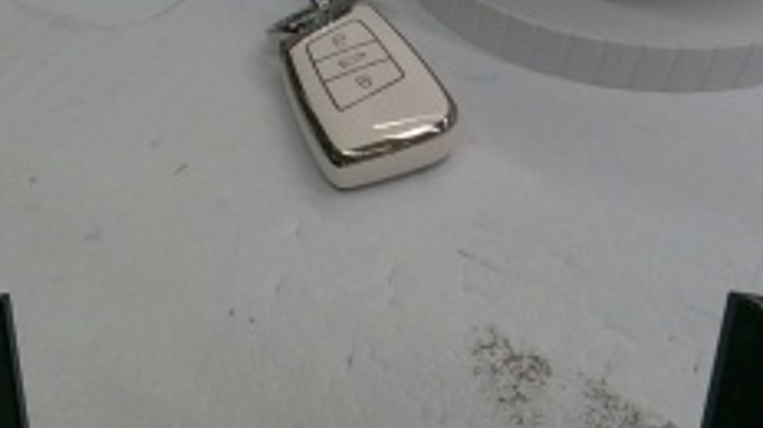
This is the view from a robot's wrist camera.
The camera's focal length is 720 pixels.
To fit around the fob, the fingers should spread 39 millimeters.
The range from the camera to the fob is 197 millimeters.
